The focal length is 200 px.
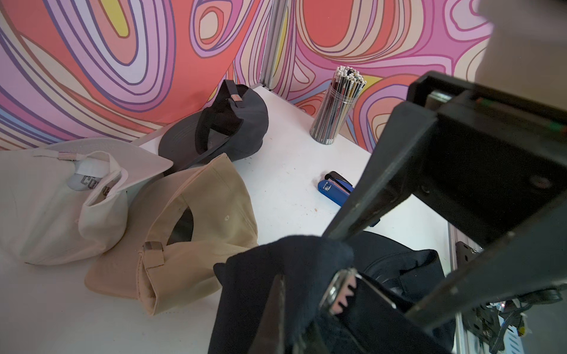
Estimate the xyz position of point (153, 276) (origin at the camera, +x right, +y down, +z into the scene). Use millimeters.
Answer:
(-131, 94, 204)

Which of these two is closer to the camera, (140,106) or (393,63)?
(140,106)

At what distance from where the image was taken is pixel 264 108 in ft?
1.373

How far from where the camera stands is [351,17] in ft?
1.801

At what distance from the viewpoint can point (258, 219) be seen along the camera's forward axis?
1.298 feet

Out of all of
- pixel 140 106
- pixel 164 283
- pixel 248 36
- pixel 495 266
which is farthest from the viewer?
pixel 248 36

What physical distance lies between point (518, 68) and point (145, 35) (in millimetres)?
502

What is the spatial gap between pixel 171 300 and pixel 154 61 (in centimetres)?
42.3

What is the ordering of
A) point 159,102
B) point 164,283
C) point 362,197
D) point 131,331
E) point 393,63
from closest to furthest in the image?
point 362,197 → point 164,283 → point 131,331 → point 159,102 → point 393,63

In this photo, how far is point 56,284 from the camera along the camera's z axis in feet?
0.853

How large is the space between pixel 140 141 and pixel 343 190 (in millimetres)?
475

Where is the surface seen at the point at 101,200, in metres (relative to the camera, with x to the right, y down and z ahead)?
(-0.248, 0.030, 0.274)

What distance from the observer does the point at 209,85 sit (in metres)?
0.563

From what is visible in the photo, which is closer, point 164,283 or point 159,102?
point 164,283

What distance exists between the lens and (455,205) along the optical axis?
11.5 centimetres

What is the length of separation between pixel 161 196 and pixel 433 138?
35.1 centimetres

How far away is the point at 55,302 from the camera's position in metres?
0.250

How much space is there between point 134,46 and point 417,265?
617mm

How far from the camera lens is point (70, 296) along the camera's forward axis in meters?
0.257

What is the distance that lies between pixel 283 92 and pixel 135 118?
0.514 metres

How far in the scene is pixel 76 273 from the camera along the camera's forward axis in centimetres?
27.1

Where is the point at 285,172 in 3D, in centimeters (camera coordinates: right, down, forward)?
(0.4, -1.1, 49.4)

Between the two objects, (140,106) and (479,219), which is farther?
(140,106)
